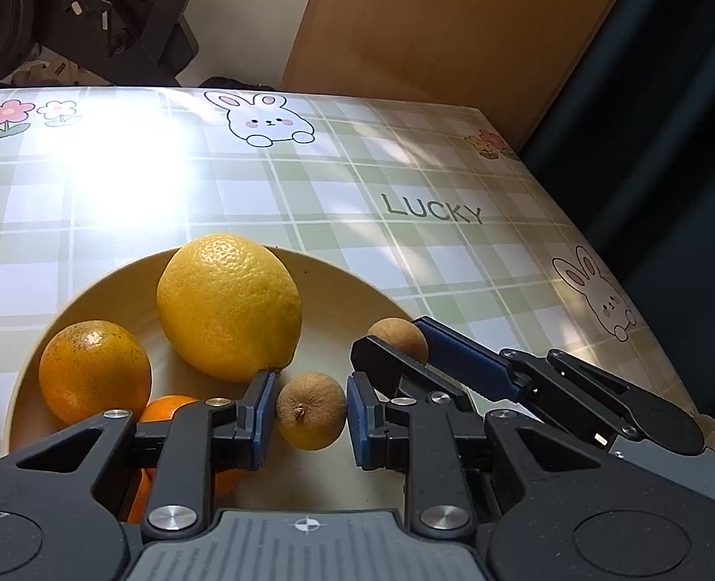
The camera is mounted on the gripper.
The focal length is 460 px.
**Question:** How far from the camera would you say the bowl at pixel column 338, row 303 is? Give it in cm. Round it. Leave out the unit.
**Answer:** 22

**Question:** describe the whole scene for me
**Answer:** a dark gripper reaches over a round, pale dish holding a yellow fruit and some orange ones, with a small brownish round fruit between its jaws. another dark gripper comes in from the right with a similar round thing at its tip. the table has a green and white checked cover with cartoon bunnies and flowers, and there's a dark curtain off to the right.

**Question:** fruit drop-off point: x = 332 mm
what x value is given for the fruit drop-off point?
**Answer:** 332 mm

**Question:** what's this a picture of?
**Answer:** two dark robot grippers working over a round dish of fruit on a checked tabletop with cartoon bunnies.

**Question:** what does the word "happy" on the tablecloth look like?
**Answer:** it actually says "lucky", in dark capital letters

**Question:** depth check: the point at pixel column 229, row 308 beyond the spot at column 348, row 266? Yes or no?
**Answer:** No

